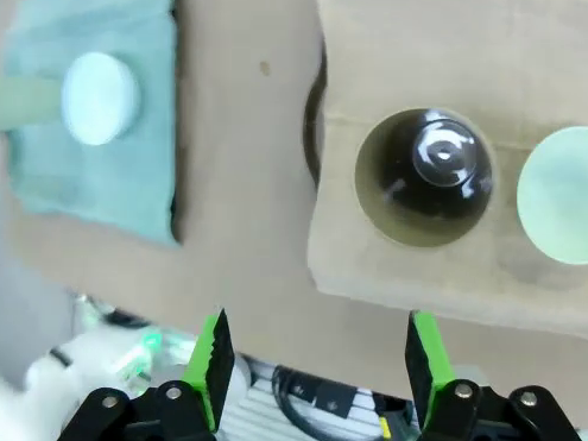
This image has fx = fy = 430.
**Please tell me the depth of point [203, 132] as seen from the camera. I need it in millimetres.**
It's 491 mm away.

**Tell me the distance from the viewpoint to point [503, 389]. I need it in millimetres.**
419 mm, roughly.

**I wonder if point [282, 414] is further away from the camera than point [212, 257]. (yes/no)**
yes

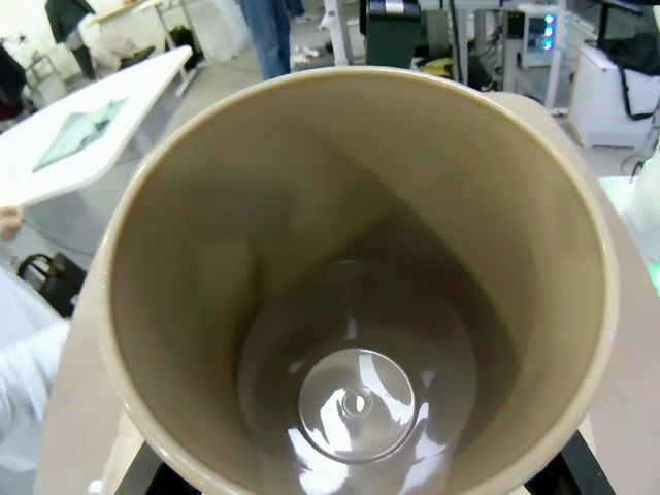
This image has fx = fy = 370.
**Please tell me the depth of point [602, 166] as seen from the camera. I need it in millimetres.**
It's 1594 mm away.

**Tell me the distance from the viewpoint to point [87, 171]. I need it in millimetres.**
638 mm, roughly.

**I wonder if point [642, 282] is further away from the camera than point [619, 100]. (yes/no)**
no

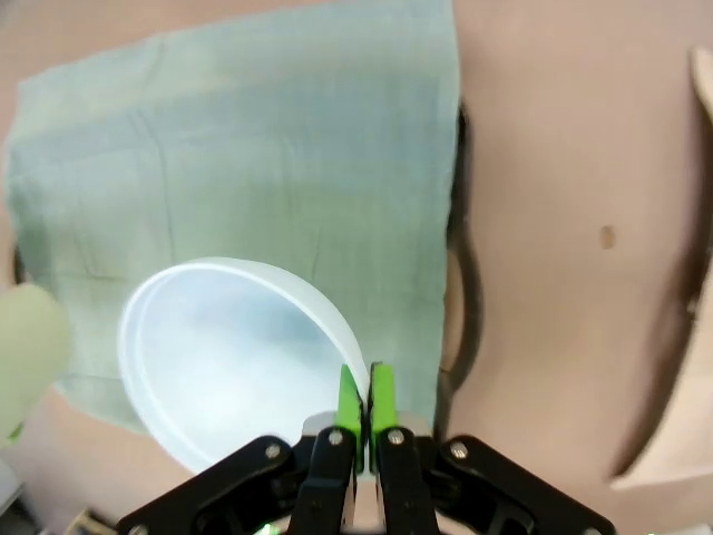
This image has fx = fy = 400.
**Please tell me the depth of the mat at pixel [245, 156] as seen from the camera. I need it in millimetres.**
It's 249 mm away.

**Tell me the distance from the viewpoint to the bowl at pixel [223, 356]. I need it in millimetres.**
177 mm, roughly.

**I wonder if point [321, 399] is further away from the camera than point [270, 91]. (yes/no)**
no

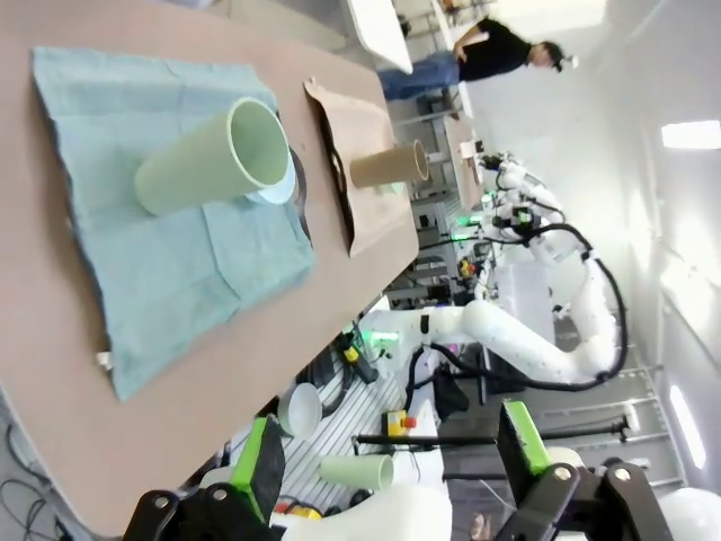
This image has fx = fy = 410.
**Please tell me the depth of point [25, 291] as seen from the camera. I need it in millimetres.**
It's 273 mm away.

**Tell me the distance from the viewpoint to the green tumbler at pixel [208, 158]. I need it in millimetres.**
321 mm, roughly.

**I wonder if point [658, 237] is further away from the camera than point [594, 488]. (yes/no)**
yes

